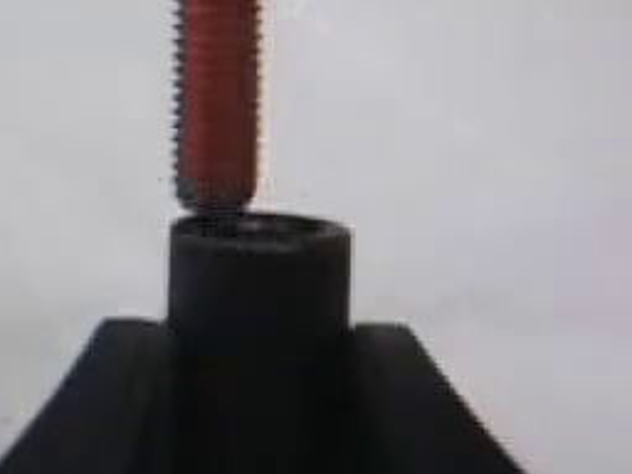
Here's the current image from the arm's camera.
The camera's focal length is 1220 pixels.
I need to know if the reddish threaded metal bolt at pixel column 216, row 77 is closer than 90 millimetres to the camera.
No
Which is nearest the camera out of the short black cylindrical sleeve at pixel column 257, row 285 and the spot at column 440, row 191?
The short black cylindrical sleeve at pixel column 257, row 285
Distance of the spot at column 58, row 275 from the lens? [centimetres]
43.0 centimetres
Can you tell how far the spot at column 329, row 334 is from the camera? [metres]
0.115 metres
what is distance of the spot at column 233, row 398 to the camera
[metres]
0.112 metres
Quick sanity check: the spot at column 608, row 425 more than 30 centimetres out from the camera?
Yes
